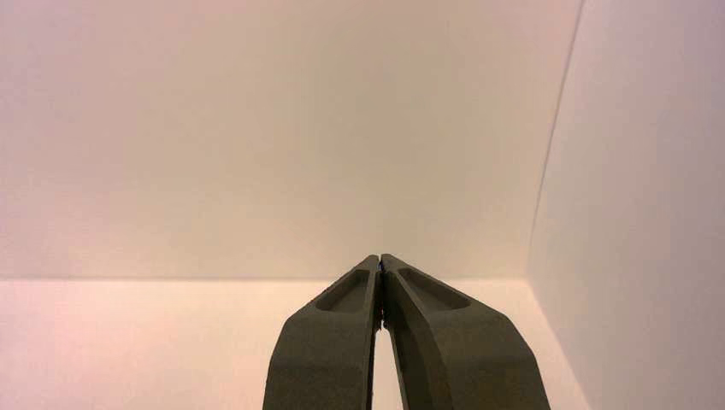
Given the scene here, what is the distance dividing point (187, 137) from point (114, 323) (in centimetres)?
33.4

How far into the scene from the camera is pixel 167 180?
1.828 feet

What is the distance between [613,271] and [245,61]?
51.2 centimetres

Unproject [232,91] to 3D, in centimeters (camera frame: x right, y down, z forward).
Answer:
(-17.4, -15.0, 49.0)

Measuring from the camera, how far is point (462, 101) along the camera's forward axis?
18.92 inches

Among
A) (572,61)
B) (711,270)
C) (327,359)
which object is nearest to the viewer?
(327,359)

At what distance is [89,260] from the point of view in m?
0.635

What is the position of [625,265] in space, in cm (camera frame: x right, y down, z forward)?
(28.6, 6.8, 38.9)

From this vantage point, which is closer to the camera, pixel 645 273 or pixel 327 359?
pixel 327 359

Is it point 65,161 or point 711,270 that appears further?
point 65,161

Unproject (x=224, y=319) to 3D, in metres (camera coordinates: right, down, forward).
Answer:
(-0.220, 0.190, 0.585)

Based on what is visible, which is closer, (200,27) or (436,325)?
(436,325)

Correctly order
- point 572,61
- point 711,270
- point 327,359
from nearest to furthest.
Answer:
point 327,359, point 711,270, point 572,61

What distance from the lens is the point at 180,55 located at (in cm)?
47.2

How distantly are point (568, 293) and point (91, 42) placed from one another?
71.5 centimetres

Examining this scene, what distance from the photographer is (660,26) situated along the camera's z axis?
33.2 centimetres

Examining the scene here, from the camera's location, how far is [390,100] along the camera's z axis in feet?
1.582

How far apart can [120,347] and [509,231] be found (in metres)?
0.624

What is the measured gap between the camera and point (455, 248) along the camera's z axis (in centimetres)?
59.5

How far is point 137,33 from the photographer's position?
18.22 inches

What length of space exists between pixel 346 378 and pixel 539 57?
0.495 m

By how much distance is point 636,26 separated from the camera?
1.171 ft

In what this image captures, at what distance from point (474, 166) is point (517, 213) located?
110 millimetres
